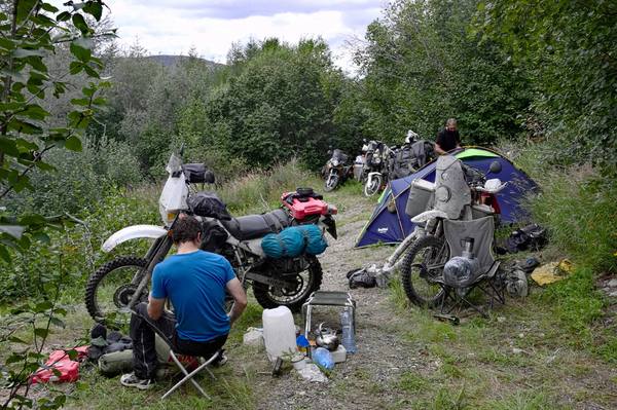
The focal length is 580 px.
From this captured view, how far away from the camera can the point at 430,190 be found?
6.19 meters

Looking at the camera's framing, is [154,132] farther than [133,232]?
Yes

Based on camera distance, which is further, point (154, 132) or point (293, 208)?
point (154, 132)

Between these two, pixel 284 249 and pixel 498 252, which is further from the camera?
pixel 498 252

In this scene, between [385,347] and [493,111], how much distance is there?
968 cm

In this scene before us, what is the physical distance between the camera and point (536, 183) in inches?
308

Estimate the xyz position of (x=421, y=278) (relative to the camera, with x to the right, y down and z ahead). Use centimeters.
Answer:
(112, 74, 580)

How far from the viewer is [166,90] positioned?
995 inches

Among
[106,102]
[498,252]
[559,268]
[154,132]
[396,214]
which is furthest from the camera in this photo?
[154,132]

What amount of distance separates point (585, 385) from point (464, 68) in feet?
35.2

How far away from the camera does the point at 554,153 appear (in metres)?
6.89

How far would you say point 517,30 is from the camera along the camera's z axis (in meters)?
4.98

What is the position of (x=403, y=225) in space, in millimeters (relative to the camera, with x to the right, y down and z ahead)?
(1301, 281, 7973)

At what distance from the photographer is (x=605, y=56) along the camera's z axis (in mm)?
4324

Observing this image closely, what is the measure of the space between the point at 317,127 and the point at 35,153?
1892 centimetres

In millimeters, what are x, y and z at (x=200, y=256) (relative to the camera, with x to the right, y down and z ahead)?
(-684, 324, 3676)

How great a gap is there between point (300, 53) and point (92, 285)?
1810 centimetres

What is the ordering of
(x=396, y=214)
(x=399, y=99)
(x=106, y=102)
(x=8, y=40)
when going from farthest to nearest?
(x=399, y=99)
(x=396, y=214)
(x=106, y=102)
(x=8, y=40)

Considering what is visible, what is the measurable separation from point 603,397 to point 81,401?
11.1 feet

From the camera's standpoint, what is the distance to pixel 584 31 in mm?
4469

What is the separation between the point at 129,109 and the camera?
83.8 ft

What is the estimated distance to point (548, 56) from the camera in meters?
6.27

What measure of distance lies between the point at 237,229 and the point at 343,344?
1.31 meters
